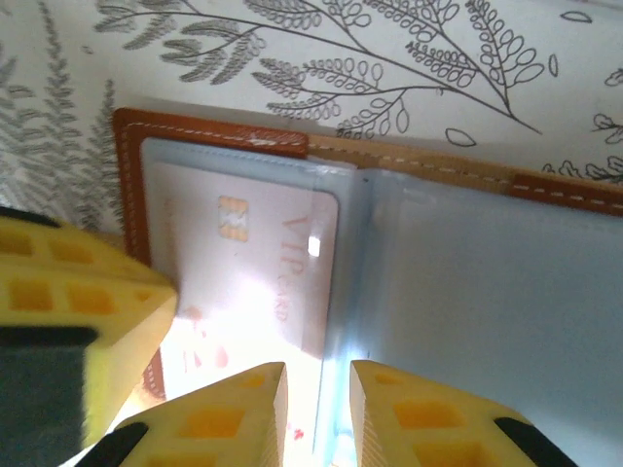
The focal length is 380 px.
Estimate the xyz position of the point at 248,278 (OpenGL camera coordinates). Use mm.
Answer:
(-17, -12, -101)

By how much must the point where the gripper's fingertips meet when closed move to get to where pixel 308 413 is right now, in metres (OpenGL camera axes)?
(-0.003, -0.017, -0.016)

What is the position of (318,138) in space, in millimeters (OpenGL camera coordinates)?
(1, 22, -88)

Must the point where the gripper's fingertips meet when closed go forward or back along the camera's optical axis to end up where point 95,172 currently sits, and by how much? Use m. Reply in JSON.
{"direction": "forward", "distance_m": 0.026}

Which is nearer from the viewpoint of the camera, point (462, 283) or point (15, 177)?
point (462, 283)

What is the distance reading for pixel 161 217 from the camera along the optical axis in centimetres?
10.6

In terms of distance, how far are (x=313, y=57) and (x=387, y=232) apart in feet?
0.139

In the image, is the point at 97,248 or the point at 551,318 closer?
the point at 551,318

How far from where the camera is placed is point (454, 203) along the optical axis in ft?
0.261

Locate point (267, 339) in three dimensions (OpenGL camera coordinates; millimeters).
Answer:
(-13, -29, -105)

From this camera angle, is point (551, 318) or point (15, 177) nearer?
point (551, 318)

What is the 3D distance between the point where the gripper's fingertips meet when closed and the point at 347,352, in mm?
11

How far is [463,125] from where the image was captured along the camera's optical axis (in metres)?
0.078

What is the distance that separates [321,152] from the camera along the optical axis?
0.286ft

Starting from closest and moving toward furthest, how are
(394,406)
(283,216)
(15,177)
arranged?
(394,406)
(283,216)
(15,177)

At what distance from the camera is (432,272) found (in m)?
0.086

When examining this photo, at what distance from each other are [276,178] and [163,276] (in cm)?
5.1

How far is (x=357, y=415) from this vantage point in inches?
3.18

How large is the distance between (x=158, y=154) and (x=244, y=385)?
6.3 cm

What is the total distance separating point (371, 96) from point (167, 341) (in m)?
0.097

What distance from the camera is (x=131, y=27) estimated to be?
98mm

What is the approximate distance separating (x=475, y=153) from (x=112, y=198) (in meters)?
0.107

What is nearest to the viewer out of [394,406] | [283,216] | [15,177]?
[394,406]

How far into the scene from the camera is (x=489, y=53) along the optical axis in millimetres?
73

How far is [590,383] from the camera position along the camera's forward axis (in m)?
0.084

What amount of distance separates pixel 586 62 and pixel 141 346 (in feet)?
0.371

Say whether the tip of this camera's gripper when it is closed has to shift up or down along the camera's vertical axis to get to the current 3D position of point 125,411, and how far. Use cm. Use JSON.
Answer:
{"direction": "down", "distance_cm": 3.8}
